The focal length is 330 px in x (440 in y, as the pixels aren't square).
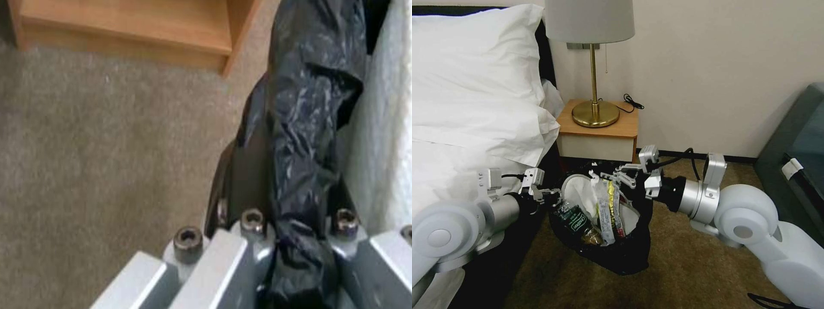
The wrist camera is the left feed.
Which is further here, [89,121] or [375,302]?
[89,121]

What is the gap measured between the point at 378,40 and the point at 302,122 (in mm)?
50

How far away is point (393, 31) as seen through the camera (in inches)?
4.50

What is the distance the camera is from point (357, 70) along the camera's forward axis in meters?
0.106

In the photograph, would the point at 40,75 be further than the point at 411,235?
Yes

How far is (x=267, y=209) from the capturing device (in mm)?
100

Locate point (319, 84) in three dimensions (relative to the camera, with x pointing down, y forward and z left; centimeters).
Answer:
(-1.8, 10.5, -3.8)

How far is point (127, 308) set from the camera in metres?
0.073

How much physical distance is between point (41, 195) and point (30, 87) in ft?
0.468

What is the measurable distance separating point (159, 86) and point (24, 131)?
0.760ft

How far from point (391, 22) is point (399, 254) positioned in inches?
2.91

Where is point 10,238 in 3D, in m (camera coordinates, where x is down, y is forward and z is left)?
(0.090, 0.515, 0.279)

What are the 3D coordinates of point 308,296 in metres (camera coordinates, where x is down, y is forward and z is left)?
(0.029, 0.088, -0.028)

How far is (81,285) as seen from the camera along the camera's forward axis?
1.718 ft

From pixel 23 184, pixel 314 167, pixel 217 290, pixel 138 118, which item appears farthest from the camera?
pixel 138 118

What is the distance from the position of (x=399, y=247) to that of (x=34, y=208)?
55.3 cm

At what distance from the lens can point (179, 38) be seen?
2.045 feet

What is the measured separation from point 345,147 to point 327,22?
0.040m

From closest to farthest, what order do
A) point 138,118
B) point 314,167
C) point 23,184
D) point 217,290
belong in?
point 217,290, point 314,167, point 23,184, point 138,118

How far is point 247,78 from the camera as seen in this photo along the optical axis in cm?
75.3

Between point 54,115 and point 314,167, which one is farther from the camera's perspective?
point 54,115

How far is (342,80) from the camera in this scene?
106mm

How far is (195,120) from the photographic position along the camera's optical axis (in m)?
0.671
